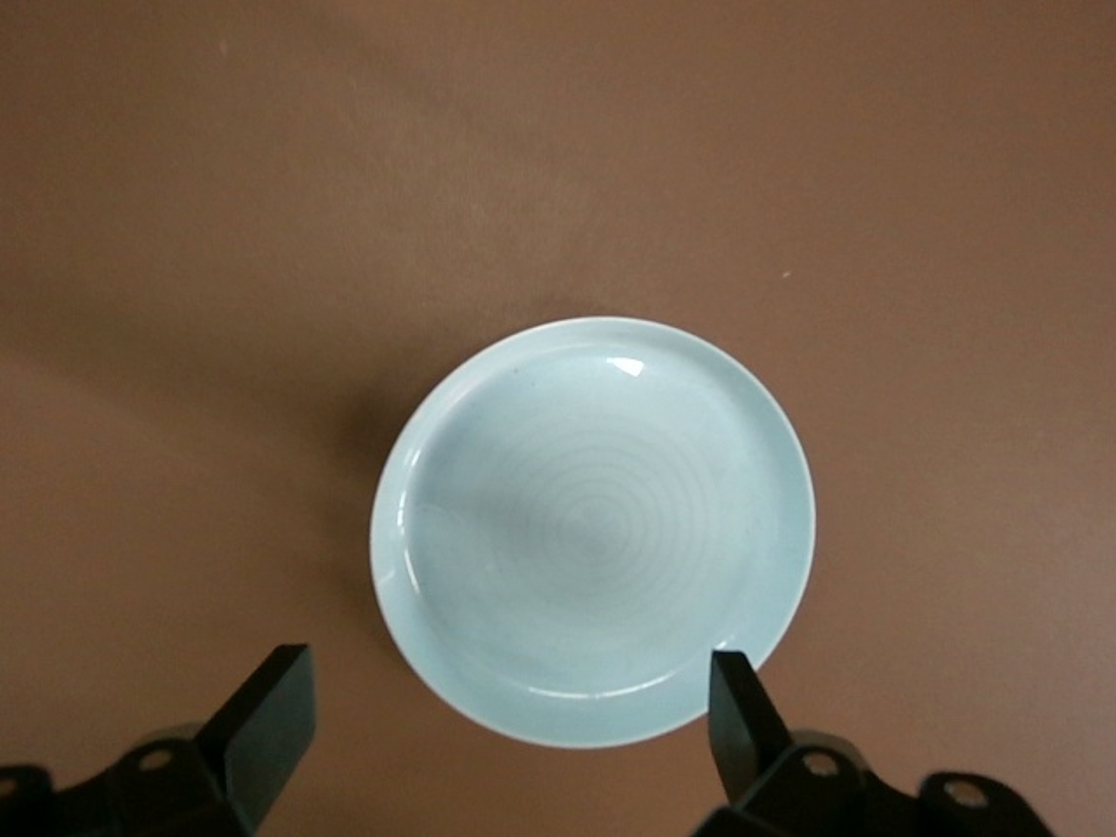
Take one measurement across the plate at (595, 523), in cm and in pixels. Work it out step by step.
Physical size ≈ 18.5 cm
Edge pixels: (420, 678), (761, 385)
Size in the image = √((761 − 420)² + (678 − 385)²) = 450 px
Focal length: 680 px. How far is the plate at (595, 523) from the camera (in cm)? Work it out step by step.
Distance from the camera = focal length × physical size ÷ size in the image = 680 × 18.5 ÷ 450 = 28.0 cm
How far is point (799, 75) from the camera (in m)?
0.273
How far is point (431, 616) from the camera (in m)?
0.283
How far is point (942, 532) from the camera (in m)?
0.315
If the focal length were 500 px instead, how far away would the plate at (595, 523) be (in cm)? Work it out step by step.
Distance from the camera = focal length × physical size ÷ size in the image = 500 × 18.5 ÷ 450 = 20.6 cm
